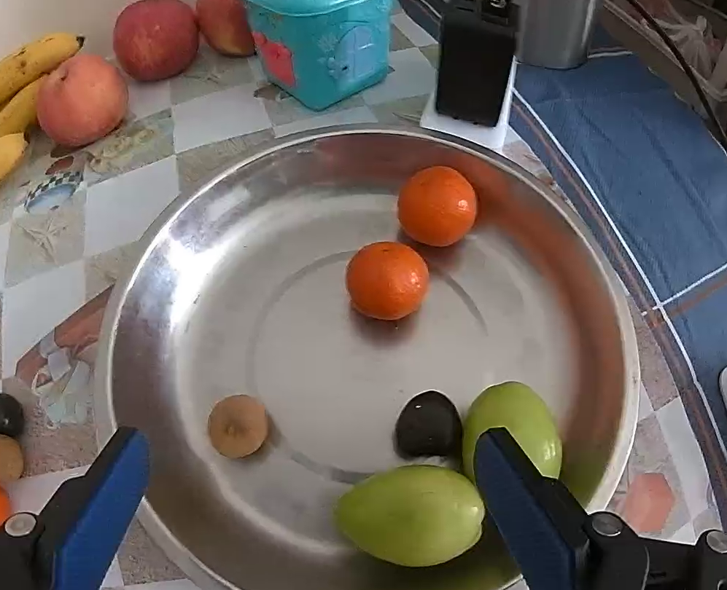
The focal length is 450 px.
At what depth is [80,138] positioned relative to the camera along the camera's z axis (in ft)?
0.860

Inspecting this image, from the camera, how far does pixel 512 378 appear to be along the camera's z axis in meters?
0.195

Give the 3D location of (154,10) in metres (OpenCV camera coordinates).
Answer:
(-0.156, -0.230, 0.274)

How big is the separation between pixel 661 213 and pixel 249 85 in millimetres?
303

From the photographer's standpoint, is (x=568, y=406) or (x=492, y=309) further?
(x=492, y=309)

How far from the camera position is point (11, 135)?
9.97 inches

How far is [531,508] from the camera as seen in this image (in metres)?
0.078

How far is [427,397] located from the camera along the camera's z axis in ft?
0.574

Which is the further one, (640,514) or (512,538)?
(640,514)

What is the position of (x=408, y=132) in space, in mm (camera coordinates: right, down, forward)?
(25, -86, 225)

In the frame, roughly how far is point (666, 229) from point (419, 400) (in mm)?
204

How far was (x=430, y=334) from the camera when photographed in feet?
0.682

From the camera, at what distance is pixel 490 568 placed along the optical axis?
13.9 cm

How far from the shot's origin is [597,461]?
15.2cm

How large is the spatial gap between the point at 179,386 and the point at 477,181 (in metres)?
0.179

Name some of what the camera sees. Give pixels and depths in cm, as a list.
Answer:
- black charger [475, 62]: 19.7 cm
- brown kiwi [238, 427]: 16.7 cm
- dark plum [427, 425]: 16.8 cm
- teal box [319, 28]: 22.5 cm
- steel plate [195, 247]: 21.2 cm

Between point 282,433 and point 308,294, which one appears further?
point 308,294

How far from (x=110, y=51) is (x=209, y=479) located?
39.7 cm
